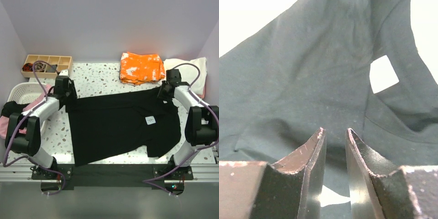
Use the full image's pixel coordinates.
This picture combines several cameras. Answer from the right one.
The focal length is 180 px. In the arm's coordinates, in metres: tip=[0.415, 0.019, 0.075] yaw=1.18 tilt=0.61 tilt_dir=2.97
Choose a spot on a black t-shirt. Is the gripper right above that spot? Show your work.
Black t-shirt: pixel (300, 89)
Where the gripper would land: (344, 110)
Gap right in the image: about -0.051 m
Gap up in the image: about 0.023 m
Image right, in the arm's axes = (cos(yaw), sin(yaw)) = (cos(1.18), sin(1.18)) = (0.381, 0.925)
Image up, in the arm's axes = (-sin(yaw), cos(yaw)) = (-0.925, 0.381)
Move = gap right * image right + gap up * image up = -0.051 * (0.381, 0.925) + 0.023 * (-0.925, 0.381) = (-0.041, -0.038) m
Goal = tip + move = (0.415, 0.019) + (-0.041, -0.038) = (0.374, -0.019) m
Length of the move = sqrt((-0.041)^2 + (-0.038)^2) = 0.056 m
Lined up (within 0.02 m)? 0.056 >= 0.02, so no
